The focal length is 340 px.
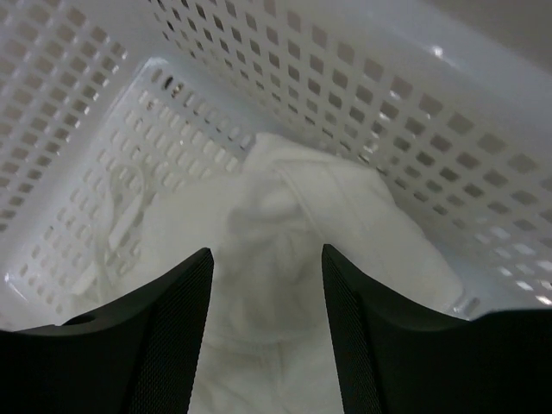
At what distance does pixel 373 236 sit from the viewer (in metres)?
0.159

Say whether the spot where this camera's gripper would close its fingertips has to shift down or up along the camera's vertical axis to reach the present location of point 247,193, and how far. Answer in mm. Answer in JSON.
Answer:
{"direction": "up", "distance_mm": 27}

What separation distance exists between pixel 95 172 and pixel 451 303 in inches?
8.81

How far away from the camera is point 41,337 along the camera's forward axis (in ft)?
0.145

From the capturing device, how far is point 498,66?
0.087 m

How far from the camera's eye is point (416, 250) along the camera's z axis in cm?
16.1

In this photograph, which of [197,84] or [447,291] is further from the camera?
[197,84]

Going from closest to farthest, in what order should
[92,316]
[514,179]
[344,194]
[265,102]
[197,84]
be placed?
[92,316] → [514,179] → [344,194] → [265,102] → [197,84]

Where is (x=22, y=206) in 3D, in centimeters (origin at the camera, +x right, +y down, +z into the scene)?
(-15.9, -0.2, 20.9)

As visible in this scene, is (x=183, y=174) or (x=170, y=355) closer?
(x=170, y=355)

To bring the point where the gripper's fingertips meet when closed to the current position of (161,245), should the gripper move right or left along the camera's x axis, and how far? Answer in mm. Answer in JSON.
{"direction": "left", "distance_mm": 63}

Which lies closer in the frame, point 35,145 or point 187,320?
point 187,320

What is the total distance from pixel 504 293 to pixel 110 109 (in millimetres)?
251

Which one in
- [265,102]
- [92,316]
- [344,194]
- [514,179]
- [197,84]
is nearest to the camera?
[92,316]

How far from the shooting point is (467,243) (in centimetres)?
16.2

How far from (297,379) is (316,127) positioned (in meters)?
0.128

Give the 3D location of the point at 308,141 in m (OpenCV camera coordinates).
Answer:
(0.017, -0.038, 0.189)

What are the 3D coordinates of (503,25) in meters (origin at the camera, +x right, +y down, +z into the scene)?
(0.120, -0.098, 0.177)

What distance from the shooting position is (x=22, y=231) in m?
0.217

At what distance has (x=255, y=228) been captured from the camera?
0.167 m

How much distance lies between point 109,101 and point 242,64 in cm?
10.1

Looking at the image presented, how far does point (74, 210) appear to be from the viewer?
0.733ft

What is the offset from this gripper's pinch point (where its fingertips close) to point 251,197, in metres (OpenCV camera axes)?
(-0.008, -0.026, 0.018)

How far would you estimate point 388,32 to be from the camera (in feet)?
0.319

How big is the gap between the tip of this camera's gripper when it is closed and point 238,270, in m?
0.026

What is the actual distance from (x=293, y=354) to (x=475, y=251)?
0.103 metres

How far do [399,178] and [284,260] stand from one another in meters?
0.068
